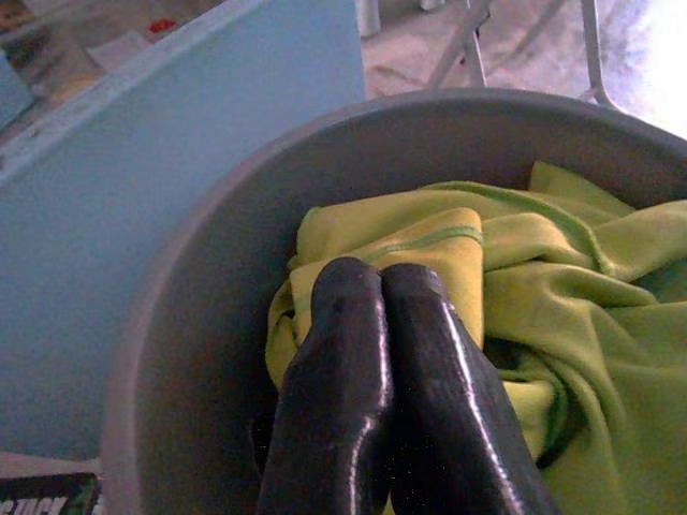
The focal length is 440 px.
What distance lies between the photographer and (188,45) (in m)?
0.25

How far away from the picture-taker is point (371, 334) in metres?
0.07

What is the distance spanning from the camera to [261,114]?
0.998ft

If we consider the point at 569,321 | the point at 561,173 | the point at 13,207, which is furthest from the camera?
the point at 561,173

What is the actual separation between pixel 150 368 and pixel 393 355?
0.18 metres

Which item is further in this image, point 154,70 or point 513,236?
point 154,70

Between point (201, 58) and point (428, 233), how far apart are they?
0.603 ft

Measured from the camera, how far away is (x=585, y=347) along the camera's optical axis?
0.14 m

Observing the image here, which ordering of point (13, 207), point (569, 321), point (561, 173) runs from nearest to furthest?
1. point (569, 321)
2. point (13, 207)
3. point (561, 173)

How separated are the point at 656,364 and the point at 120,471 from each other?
8.13 inches

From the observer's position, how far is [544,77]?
1.22m

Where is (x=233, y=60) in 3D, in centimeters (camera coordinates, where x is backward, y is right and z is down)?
(-27.7, -7.2, -12.8)

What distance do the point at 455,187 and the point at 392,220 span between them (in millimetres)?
40

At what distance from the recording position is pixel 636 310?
156 millimetres

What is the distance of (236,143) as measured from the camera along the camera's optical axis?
0.29 meters

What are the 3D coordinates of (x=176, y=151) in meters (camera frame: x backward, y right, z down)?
(-0.264, -0.104, -0.066)

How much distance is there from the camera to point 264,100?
30.4 centimetres

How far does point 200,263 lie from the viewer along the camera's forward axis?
255 mm

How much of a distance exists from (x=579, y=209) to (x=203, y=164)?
225 mm

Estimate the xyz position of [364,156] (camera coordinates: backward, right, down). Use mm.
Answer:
(-302, 14, -72)

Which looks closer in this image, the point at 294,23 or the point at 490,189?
the point at 490,189

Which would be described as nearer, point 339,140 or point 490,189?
point 490,189
